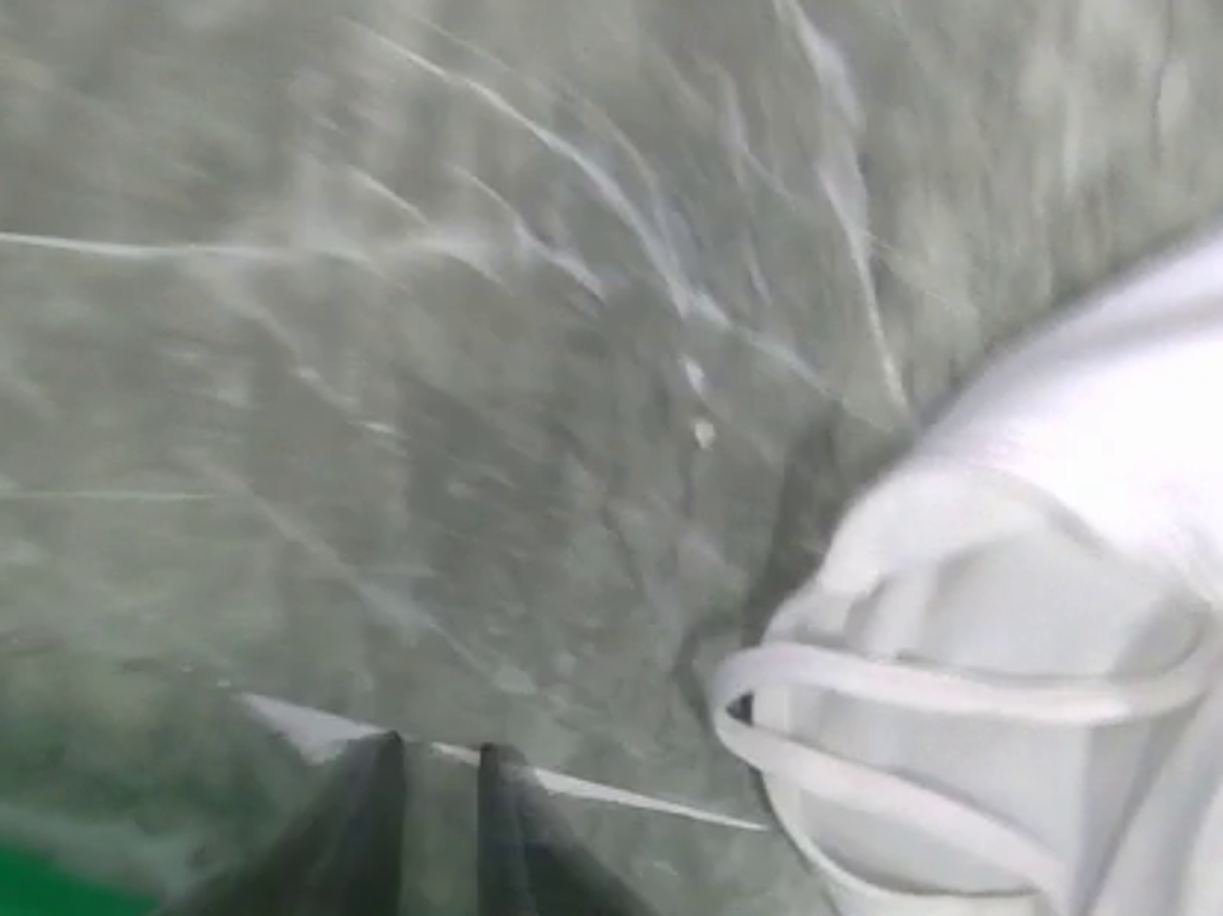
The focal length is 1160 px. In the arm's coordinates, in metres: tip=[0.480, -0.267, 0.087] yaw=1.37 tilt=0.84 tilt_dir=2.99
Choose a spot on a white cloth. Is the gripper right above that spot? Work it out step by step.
White cloth: pixel (1083, 720)
Where the gripper would land: (478, 711)
Error right in the image ≈ 0.109 m
Error up in the image ≈ 0.001 m
Image right, in the arm's axes = (cos(yaw), sin(yaw)) = (cos(1.37), sin(1.37)) = (0.199, 0.980)
Image up, in the arm's axes = (-sin(yaw), cos(yaw)) = (-0.980, 0.199)
Move = error right × image right + error up × image up = 0.109 × (0.199, 0.980) + 0.001 × (-0.980, 0.199) = (0.021, 0.107) m
Goal = tip + move = (0.480, -0.267) + (0.021, 0.107) = (0.501, -0.160) m
Length of the move = √(0.021² + 0.107²) = 0.109 m
Lined up (within 0.02 m)? 0.109 ≥ 0.02, so no
